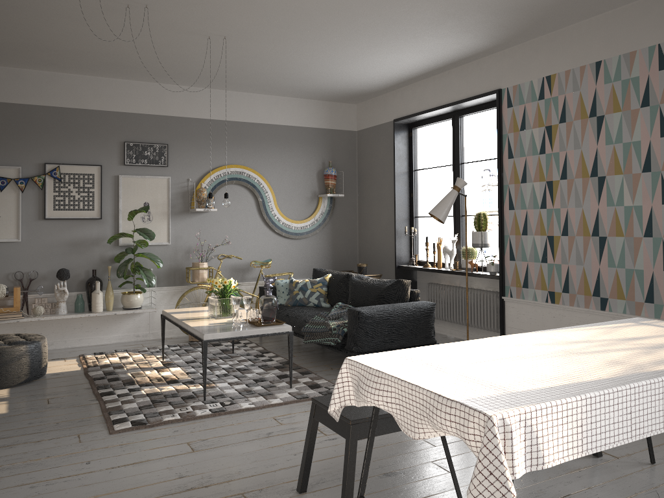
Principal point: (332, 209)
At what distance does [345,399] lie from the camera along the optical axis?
2.24 m

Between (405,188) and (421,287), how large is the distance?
1.26m

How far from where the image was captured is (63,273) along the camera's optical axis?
19.8 ft

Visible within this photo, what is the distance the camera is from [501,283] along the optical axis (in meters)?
5.57

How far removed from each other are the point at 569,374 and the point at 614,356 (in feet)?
1.27

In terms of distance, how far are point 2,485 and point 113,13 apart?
3.38 m

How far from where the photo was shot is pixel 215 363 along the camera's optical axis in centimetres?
538

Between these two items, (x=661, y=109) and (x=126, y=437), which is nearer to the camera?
(x=126, y=437)

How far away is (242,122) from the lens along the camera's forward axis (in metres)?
7.26

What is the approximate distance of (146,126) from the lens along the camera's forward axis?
671 centimetres

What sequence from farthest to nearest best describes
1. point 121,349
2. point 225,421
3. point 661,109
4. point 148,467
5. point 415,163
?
point 415,163 → point 121,349 → point 661,109 → point 225,421 → point 148,467

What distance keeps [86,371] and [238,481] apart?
2.82m

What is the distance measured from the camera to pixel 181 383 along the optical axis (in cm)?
471

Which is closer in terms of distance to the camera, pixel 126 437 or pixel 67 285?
pixel 126 437

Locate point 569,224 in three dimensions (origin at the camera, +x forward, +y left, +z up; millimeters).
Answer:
(4927, -2035, -128)

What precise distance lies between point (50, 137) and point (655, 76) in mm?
5794

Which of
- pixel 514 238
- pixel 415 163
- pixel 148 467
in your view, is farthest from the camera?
pixel 415 163

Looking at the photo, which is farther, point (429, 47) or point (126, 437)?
point (429, 47)

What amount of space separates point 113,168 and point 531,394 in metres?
5.77

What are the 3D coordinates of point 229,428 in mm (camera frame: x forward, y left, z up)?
(3693, 662, -1411)

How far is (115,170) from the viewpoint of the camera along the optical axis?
653 cm

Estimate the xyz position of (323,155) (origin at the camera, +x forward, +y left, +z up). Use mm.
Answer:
(7805, 110, 733)

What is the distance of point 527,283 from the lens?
5329 millimetres
